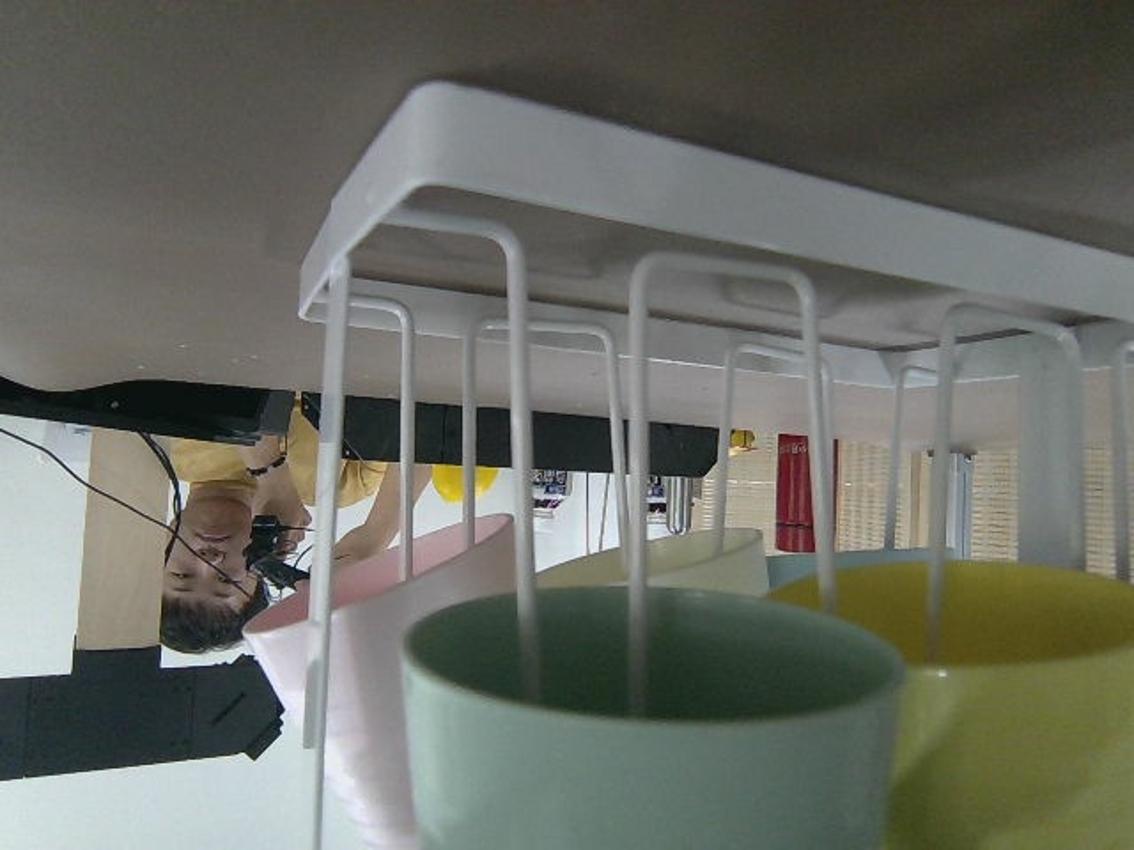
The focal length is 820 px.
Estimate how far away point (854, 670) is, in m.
0.131
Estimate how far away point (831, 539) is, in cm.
17.1
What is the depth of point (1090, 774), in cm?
13.3
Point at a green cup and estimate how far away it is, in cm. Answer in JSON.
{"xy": [762, 742], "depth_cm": 9.2}
